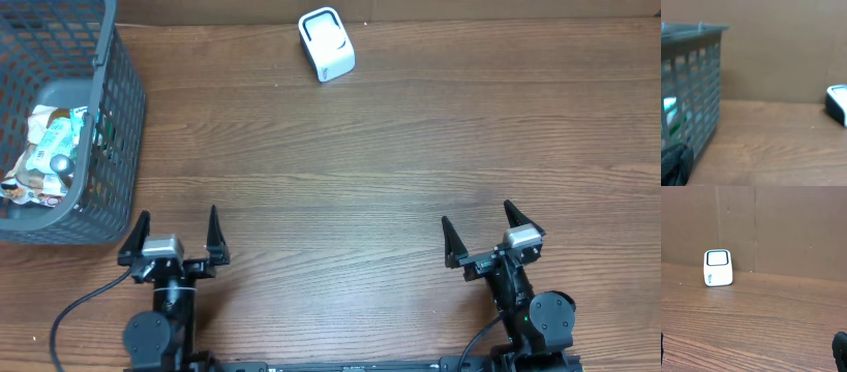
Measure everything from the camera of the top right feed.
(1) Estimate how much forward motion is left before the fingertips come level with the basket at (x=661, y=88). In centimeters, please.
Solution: 12.1
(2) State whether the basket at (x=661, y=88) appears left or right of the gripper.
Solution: left
